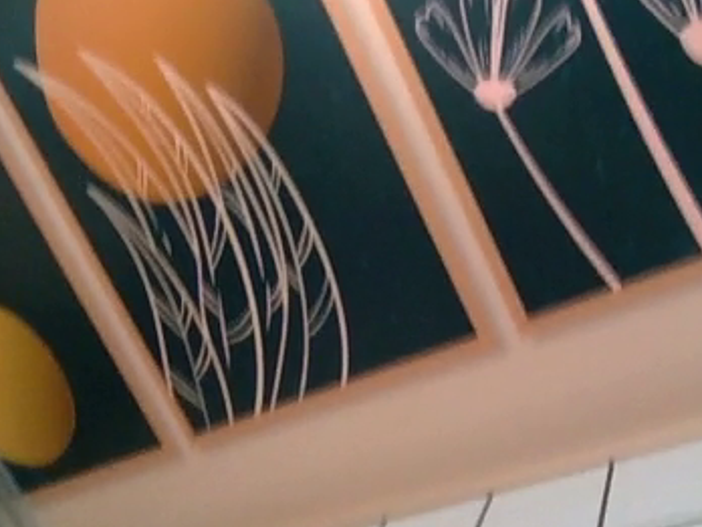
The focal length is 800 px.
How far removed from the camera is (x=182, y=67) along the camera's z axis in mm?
658

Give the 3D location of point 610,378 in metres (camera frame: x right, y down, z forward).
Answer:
(0.196, 0.087, 0.581)

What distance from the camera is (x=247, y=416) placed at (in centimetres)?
73.1

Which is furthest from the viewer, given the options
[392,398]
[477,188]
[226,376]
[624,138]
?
[226,376]

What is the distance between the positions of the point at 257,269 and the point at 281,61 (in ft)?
0.56

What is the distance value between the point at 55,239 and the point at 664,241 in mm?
536

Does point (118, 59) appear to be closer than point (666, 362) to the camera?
No

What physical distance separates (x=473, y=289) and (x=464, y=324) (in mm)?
29

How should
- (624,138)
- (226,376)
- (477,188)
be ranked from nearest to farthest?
1. (624,138)
2. (477,188)
3. (226,376)

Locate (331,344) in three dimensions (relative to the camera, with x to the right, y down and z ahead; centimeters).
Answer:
(-1.5, 6.8, 67.4)

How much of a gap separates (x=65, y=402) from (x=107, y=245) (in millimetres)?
187

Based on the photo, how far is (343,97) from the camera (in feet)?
2.00

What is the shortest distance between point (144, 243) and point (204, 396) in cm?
14.9

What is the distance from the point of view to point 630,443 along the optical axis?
1.877 ft

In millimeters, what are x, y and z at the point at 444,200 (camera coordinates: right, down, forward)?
(71, -46, 599)

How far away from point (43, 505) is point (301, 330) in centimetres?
40.3

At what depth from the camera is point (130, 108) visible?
2.259 feet

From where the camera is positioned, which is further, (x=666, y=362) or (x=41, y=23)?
(x=41, y=23)

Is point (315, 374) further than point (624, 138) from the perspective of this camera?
Yes

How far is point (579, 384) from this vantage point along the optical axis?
1.941ft

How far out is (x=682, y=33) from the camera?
50.3cm

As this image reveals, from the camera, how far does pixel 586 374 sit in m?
0.59

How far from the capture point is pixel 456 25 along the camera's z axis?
0.56 metres
